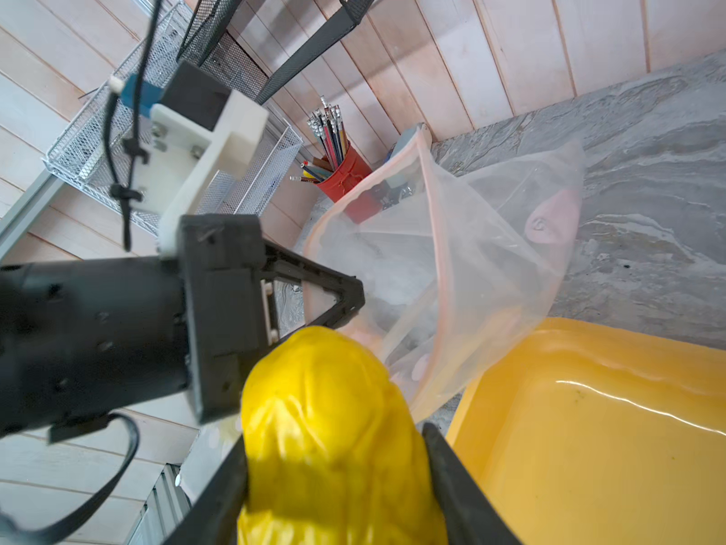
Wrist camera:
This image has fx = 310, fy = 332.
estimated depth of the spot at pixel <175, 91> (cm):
12.8
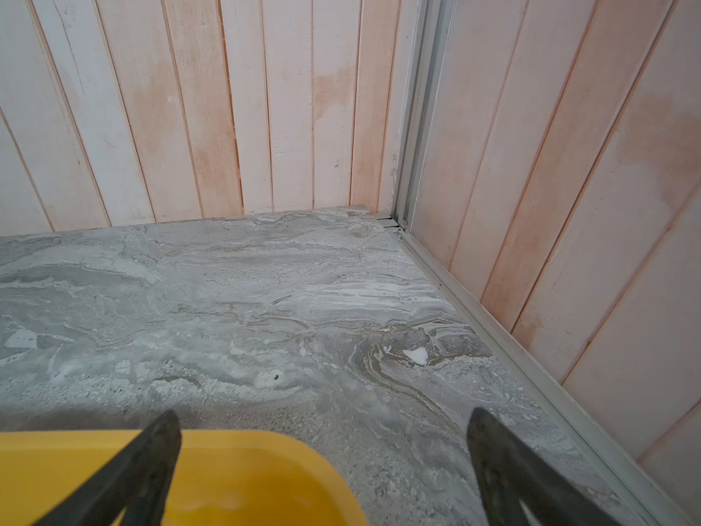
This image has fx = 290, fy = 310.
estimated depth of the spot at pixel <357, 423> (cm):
21.4
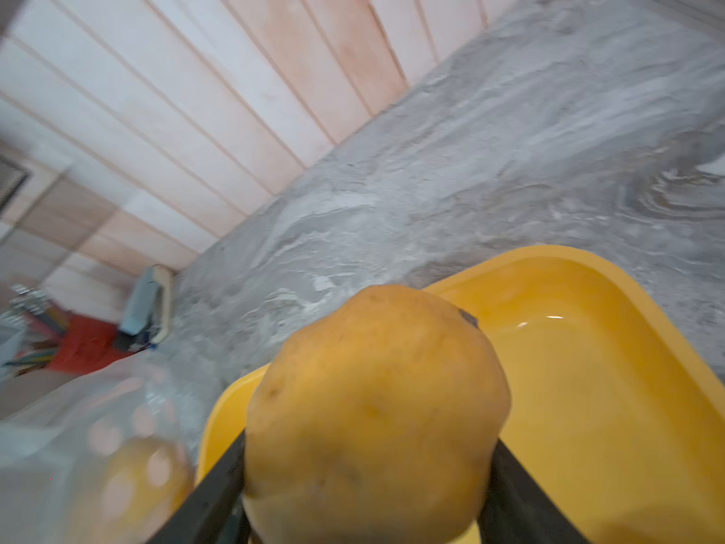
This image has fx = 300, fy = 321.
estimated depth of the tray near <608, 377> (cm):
19.3
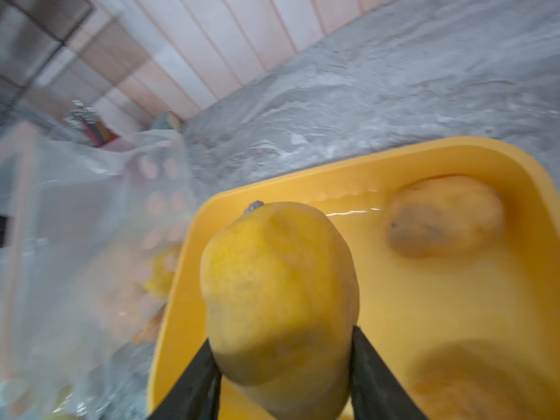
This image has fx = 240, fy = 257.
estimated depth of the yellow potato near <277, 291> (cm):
7.4
